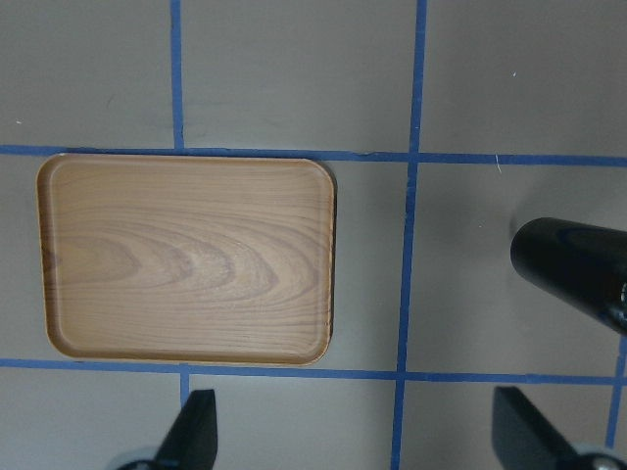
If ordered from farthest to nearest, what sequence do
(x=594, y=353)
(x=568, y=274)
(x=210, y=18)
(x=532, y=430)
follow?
(x=594, y=353) → (x=210, y=18) → (x=568, y=274) → (x=532, y=430)

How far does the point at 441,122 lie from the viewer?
46.3cm

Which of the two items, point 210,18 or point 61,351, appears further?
point 61,351

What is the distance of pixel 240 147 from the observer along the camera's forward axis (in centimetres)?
47.0

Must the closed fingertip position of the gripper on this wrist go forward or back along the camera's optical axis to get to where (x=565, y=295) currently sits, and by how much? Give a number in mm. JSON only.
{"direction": "forward", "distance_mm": 197}

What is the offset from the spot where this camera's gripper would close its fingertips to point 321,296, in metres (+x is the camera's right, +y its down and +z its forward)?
(-0.007, 0.009, 0.331)

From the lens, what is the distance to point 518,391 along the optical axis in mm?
144

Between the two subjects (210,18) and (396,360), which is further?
(396,360)

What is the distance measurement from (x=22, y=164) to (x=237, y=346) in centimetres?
29.9

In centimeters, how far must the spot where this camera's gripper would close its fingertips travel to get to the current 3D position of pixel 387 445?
41.0

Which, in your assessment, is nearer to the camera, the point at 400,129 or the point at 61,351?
the point at 400,129

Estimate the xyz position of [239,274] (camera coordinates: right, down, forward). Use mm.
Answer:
(-85, 44, 490)

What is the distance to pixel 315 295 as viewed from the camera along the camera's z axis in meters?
0.491

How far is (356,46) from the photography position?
0.453 m

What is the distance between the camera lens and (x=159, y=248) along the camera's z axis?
0.487 metres

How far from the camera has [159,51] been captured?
457 millimetres

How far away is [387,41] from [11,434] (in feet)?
2.003

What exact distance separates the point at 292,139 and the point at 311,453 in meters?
0.357

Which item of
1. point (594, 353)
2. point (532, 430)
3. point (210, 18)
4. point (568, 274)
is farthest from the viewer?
point (594, 353)

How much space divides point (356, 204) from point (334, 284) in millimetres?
90

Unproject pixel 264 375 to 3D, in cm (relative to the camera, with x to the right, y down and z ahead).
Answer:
(-6.0, 15.9, 50.9)

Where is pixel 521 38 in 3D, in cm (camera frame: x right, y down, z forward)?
(20.2, -19.4, 44.8)

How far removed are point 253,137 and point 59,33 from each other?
221 millimetres

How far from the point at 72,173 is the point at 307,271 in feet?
0.881

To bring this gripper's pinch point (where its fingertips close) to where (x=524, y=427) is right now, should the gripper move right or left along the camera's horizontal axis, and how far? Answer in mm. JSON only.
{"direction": "right", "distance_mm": 45}

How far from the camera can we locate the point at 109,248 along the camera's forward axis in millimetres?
488

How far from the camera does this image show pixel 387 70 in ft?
1.495
